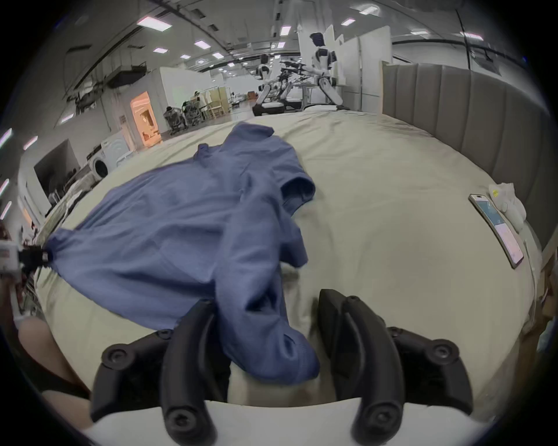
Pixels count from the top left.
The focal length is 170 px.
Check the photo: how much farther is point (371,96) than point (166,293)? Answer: 1.892 m
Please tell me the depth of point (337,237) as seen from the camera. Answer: 0.147 m
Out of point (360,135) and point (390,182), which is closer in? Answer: Point (390,182)
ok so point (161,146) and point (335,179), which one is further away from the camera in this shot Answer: Point (161,146)
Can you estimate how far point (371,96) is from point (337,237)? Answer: 3.271 m
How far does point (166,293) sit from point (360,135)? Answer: 0.507 m
